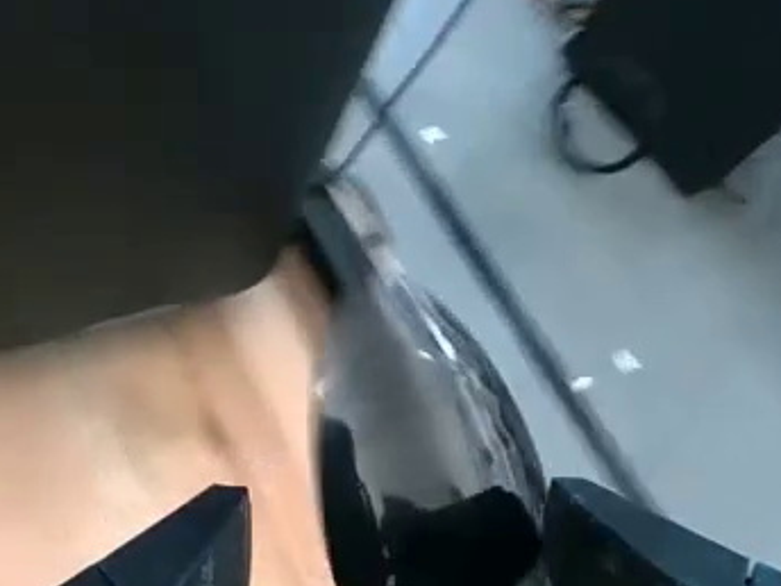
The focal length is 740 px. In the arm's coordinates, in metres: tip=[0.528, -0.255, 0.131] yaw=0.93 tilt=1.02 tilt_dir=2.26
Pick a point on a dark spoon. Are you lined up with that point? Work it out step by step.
Dark spoon: at (427, 525)
Where the gripper would land if lowered vertically: (406, 498)
Offset right in the image ≈ 0.001 m
Offset up in the image ≈ -0.005 m
Image right, in the arm's axes = (cos(yaw), sin(yaw)) = (cos(0.93), sin(0.93)) = (0.598, 0.802)
Image up, in the arm's axes = (-sin(yaw), cos(yaw)) = (-0.802, 0.598)
Move = offset right · image right + offset up · image up = 0.001 · (0.598, 0.802) + (-0.005) · (-0.802, 0.598) = (0.005, -0.002) m
New position = tip + move = (0.528, -0.255) + (0.005, -0.002) = (0.533, -0.257) m
Length of the move = √(0.005² + (-0.002)²) = 0.005 m
Lined up (within 0.02 m)? 0.005 < 0.02, so yes
